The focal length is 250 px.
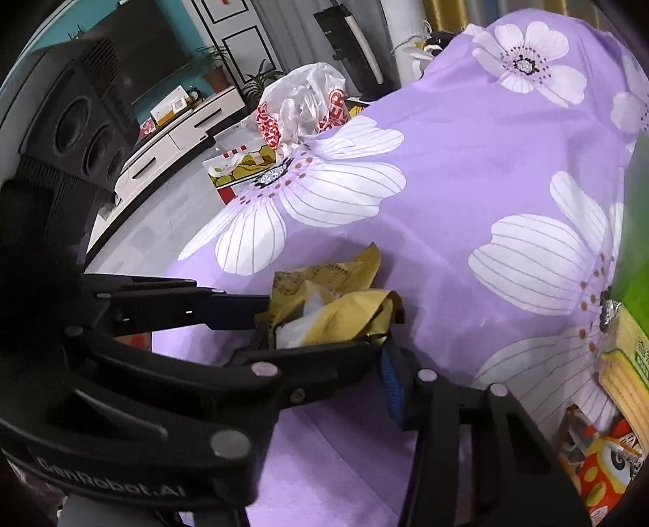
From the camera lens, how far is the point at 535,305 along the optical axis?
0.101 meters

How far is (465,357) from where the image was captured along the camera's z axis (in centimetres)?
10.2

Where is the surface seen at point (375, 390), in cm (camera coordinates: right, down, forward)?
(2.3, 6.0, 10.6)

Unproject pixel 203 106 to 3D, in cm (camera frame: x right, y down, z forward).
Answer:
(-88.5, -114.5, 137.1)

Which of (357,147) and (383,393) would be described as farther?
(357,147)

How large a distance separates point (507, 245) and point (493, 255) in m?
0.014

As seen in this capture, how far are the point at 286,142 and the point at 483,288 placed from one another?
1.871 feet

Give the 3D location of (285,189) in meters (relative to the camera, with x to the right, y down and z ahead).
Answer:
(-0.035, -0.064, 0.205)

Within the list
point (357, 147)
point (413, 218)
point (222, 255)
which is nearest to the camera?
point (413, 218)

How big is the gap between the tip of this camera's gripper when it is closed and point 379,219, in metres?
0.082

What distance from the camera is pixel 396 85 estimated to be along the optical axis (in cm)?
95.7

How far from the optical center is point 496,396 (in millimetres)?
58

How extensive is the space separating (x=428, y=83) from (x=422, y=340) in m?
0.352

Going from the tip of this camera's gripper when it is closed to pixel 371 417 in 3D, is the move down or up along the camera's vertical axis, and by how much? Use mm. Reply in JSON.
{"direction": "down", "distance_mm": 35}

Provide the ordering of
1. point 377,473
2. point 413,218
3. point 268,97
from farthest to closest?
point 268,97
point 413,218
point 377,473

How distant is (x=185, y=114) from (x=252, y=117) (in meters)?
1.242

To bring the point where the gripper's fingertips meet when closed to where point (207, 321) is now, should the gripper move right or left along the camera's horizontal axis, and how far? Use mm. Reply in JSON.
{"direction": "left", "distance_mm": 61}

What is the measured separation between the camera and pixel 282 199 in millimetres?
200

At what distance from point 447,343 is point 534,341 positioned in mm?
52

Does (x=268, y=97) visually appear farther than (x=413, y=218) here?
Yes

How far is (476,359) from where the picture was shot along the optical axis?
0.328 feet

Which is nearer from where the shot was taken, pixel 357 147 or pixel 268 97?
pixel 357 147

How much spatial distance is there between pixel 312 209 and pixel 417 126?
0.144 meters

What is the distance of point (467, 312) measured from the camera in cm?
11.4

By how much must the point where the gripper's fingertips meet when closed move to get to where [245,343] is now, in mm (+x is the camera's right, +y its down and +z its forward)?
(-49, 11, 10)

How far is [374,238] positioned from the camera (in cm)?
15.5

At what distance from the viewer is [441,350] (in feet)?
0.357
